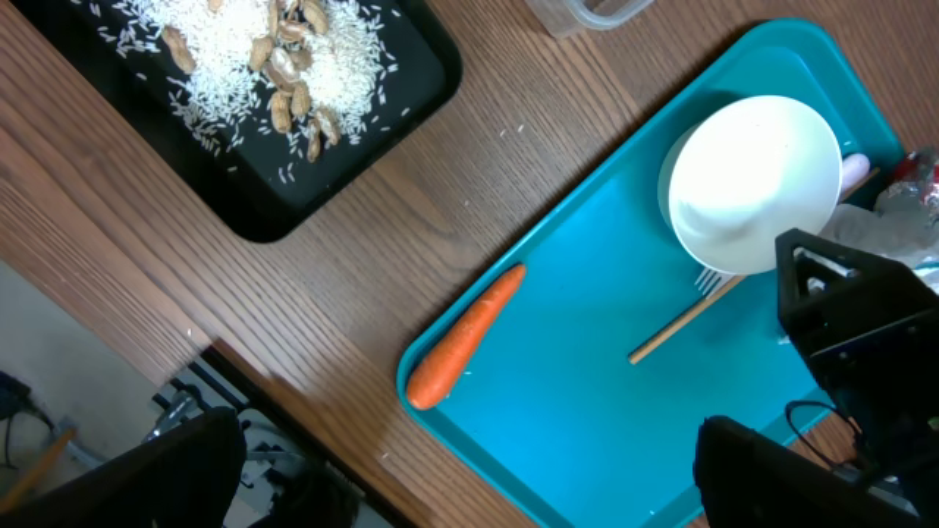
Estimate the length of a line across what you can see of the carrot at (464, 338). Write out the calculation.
Real size: about 13.6 cm
Endpoints: (413, 405), (523, 264)
Size in pixels = sqrt((523 - 413)^2 + (405 - 264)^2) = 179 px
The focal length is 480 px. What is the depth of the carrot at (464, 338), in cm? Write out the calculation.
Distance from the camera = focal length * real size / size in pixels = 480 * 13.6 / 179 = 36.5 cm
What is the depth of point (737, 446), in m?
0.082
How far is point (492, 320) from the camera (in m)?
0.361
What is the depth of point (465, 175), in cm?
34.8
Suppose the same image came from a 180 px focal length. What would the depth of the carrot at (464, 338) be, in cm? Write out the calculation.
Distance from the camera = focal length * real size / size in pixels = 180 * 13.6 / 179 = 13.7 cm
